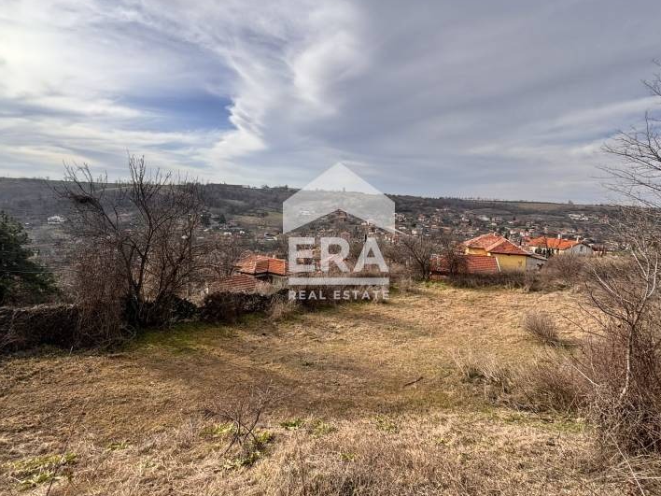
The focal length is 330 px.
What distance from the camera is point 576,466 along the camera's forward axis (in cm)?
272

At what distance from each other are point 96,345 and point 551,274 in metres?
16.9

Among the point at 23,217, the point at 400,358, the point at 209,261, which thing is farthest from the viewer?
the point at 23,217

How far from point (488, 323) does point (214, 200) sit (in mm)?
9716

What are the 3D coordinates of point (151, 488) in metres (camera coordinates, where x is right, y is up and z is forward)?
(-1.39, -1.88, 2.66)

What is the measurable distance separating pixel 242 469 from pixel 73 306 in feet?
19.5

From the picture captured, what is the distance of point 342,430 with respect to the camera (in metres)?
4.08

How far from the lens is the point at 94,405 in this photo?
189 inches

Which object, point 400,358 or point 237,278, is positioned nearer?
point 400,358

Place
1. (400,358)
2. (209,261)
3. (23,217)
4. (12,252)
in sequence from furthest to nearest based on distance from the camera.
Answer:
(23,217) > (12,252) > (209,261) > (400,358)

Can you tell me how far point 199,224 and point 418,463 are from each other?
25.2ft

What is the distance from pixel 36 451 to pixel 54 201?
6.83 m

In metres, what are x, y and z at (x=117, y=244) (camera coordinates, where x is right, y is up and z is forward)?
(-4.81, 0.09, 7.57)

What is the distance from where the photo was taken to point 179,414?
4.65m

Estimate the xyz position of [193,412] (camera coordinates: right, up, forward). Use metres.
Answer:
(-1.90, -2.28, 4.69)

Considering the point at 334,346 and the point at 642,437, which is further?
the point at 334,346

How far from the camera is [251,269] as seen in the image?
14.8 metres

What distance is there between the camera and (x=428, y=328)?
30.6 ft

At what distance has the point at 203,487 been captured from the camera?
2.65 meters

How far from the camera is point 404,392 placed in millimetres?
5581

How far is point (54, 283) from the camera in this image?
1169 cm

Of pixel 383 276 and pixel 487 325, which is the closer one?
pixel 487 325

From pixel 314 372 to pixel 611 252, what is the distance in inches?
200
